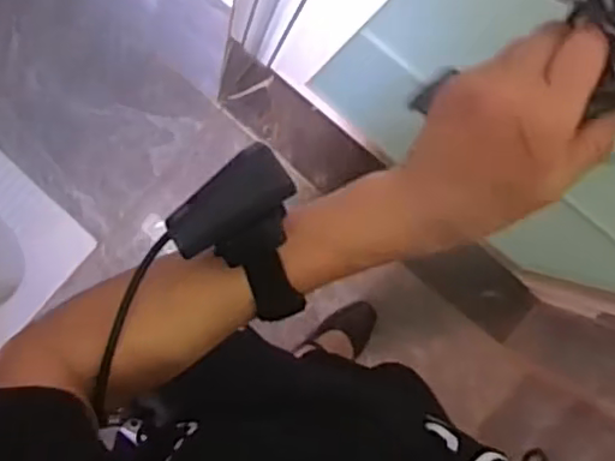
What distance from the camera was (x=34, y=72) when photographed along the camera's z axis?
1.39 meters

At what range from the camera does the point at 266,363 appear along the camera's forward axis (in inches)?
20.55

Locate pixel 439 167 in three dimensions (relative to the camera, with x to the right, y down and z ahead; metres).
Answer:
(0.063, -0.034, 0.375)

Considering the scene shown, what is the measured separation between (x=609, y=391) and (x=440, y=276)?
0.41 metres

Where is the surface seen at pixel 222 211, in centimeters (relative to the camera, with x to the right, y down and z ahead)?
(-4.5, -1.0, 36.7)

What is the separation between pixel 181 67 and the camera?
139.8cm

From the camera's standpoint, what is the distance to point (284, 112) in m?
1.46

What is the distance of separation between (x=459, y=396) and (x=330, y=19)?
0.79 meters

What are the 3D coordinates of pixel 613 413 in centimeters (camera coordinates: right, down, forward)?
(42.7, 25.4, 120.3)

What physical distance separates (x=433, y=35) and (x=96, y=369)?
0.64 meters

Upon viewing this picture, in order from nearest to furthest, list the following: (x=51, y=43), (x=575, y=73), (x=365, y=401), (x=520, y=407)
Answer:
(x=575, y=73) < (x=365, y=401) < (x=51, y=43) < (x=520, y=407)

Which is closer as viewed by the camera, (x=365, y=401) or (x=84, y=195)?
(x=365, y=401)

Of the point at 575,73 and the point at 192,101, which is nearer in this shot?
the point at 575,73

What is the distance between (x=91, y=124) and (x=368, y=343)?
0.72 metres

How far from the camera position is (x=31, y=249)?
142.7 centimetres

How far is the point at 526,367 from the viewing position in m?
1.53

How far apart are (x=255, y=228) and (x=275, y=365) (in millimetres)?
178

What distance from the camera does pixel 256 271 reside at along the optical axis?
38.2cm

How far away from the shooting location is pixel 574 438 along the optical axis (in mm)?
1333

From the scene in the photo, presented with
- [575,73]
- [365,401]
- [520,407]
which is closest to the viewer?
[575,73]

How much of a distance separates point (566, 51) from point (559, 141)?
0.04m

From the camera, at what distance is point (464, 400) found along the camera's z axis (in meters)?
1.56
